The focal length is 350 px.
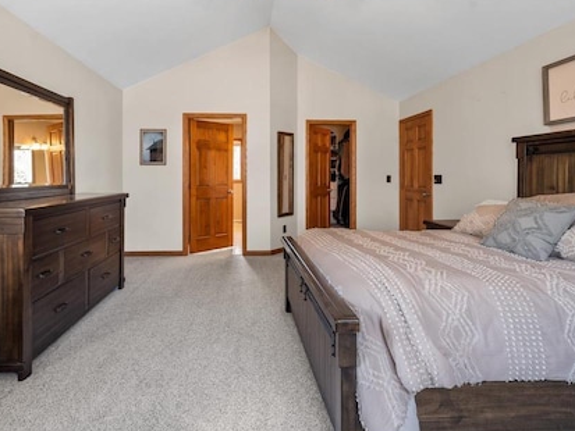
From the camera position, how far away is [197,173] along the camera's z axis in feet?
16.7

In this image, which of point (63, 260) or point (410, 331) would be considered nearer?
point (410, 331)

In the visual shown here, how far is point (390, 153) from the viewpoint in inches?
221

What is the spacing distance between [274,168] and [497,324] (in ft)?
12.8

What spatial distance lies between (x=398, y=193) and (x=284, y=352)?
12.8 ft

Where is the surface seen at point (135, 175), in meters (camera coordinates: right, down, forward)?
(-2.17, -0.58, 4.81)

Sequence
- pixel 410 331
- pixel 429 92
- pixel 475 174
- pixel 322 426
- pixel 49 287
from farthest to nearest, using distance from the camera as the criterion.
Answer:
1. pixel 429 92
2. pixel 475 174
3. pixel 49 287
4. pixel 322 426
5. pixel 410 331

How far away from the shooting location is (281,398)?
6.20ft

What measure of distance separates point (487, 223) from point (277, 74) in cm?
353

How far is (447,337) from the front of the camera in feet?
4.64

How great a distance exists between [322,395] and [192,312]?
4.97 ft

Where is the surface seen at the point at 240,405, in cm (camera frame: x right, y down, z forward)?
(-25, 93, 182)

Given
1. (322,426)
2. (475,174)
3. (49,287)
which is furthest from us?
(475,174)

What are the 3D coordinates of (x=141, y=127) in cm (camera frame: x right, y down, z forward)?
(-208, -126, 475)

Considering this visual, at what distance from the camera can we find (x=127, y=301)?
3.20m

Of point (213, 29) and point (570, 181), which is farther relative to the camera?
point (213, 29)

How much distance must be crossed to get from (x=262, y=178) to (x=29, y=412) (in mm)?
3712

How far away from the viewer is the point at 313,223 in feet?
18.8

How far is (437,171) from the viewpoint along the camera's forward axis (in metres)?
4.51

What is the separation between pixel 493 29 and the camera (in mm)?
3074

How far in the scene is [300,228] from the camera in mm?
5591

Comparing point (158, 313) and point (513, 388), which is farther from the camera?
point (158, 313)

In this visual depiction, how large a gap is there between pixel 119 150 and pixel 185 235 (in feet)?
4.91
